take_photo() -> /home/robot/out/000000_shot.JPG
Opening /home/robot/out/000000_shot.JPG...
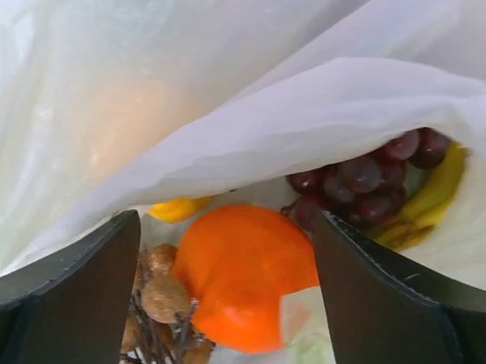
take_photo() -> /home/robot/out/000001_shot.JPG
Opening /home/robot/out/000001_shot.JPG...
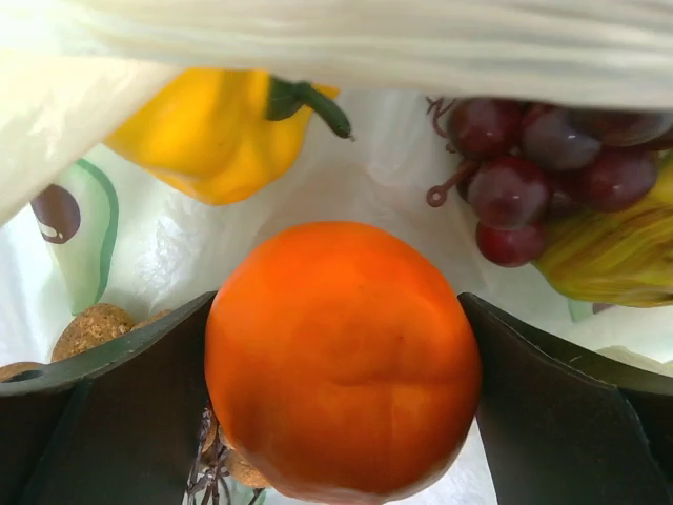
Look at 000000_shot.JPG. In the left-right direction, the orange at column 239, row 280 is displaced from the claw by 0.9 centimetres right.
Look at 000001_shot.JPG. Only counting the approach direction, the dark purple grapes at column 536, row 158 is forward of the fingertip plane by 0.7 centimetres.
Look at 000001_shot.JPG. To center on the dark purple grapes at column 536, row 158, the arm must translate right.
